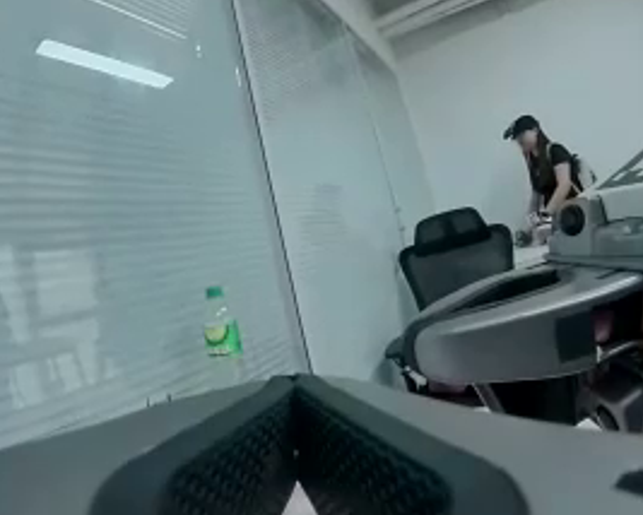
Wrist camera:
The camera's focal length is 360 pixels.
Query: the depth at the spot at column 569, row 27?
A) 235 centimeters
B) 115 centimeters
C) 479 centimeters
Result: A
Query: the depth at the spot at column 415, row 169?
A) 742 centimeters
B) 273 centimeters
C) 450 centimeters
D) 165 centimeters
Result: B
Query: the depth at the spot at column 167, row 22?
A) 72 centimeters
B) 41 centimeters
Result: A
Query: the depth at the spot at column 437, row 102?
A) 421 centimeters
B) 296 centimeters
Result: B
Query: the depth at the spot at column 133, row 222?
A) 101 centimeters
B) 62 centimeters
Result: B
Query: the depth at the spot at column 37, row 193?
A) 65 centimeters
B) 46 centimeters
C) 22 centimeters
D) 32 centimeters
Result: B
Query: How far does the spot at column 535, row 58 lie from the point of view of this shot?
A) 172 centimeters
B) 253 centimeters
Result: B
